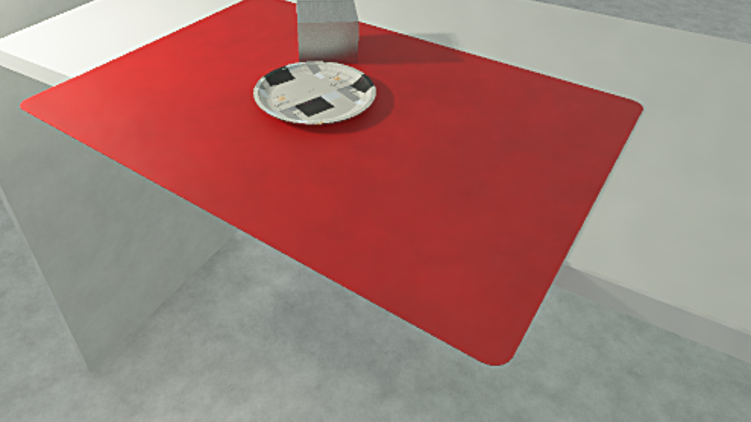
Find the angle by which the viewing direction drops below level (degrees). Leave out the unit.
42
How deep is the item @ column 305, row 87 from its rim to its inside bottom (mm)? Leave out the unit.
7
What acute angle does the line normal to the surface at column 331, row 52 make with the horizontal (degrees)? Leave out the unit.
0
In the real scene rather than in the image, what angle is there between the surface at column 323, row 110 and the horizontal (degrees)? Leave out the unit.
0
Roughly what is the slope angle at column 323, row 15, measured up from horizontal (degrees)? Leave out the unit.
2
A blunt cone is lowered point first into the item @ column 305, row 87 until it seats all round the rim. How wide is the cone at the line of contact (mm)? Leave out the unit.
122
